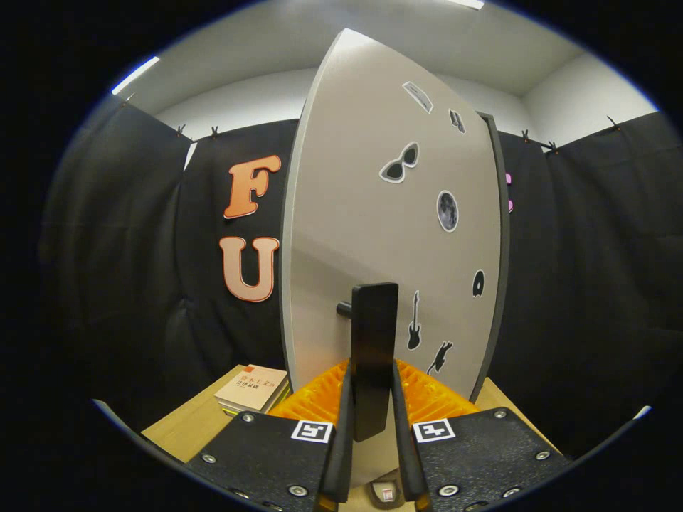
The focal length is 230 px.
- Let me know the depth of the point at (554, 205). Measure in cm.
= 73.3
- Let me know the depth of the point at (201, 319). Measure in cm.
= 88.4
- Let me know the depth of the point at (210, 200). Measure in cm.
= 92.7
- Let me know the depth of the point at (495, 400). Measure in cm.
= 52.8
- Let me know the depth of the point at (518, 124). Measure in cm.
= 91.7
- Let me know the depth of the point at (527, 370). Measure in cm.
= 70.6
- Give me the range from the camera to the point at (532, 264). Measure in cm.
= 75.7
- Estimate the real-world distance between the point at (210, 200) and the point at (527, 370). Measure in cm.
= 174.7
